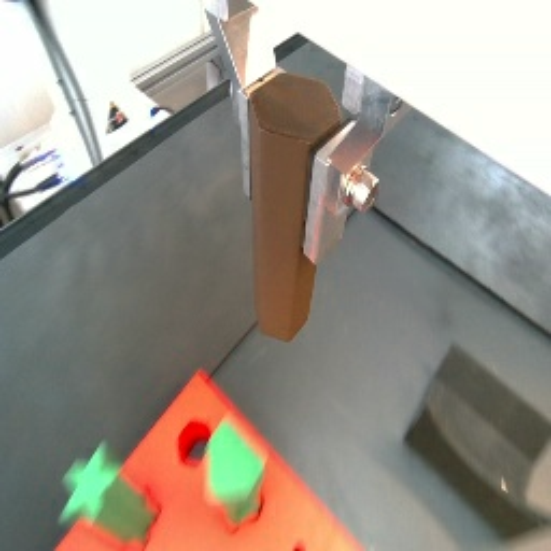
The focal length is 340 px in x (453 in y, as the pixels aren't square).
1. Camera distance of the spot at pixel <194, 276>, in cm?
40.5cm.
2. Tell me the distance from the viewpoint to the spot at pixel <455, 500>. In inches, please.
14.1in.
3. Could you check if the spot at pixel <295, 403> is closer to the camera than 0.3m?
No.
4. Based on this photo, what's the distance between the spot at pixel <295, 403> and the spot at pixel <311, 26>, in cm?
36.3cm.
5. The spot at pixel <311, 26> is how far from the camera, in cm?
8.5cm.
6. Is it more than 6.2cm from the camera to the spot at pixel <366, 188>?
Yes.
